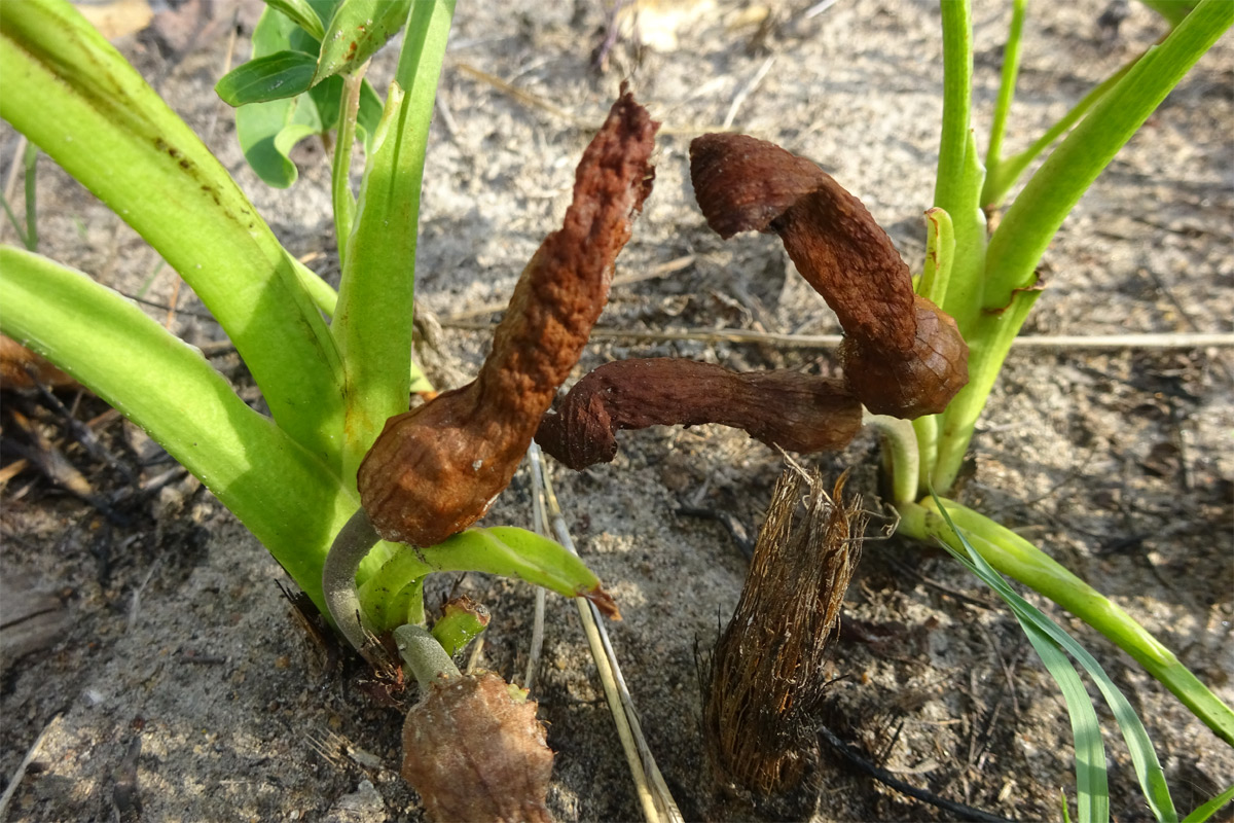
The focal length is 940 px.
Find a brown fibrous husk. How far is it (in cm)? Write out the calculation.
Location: (779, 638)
Edges: (740, 789), (817, 472)
Apparent size = √((817 − 740)² + (789 − 472)²) = 326 px
True size ≈ 4.8 cm
Depth = focal length × true size ÷ apparent size = 940 × 4.8 ÷ 326 = 13.8 cm
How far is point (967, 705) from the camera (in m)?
0.172
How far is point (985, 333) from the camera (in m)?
0.176
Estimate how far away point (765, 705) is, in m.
0.142
